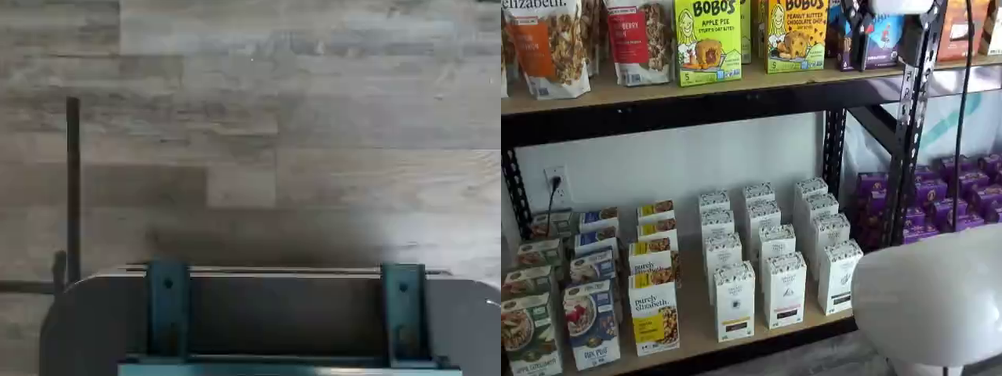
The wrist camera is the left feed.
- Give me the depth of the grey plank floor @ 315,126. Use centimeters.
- Maybe 98.9 centimeters.
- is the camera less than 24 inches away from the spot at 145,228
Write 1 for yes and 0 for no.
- 0
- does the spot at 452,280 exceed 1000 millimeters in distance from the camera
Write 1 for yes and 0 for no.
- 0
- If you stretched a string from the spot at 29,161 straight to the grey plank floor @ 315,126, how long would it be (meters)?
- Somewhere around 0.446 meters.
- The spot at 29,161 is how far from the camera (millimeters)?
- 993 millimeters.
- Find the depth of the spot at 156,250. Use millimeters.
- 990 millimeters, roughly.
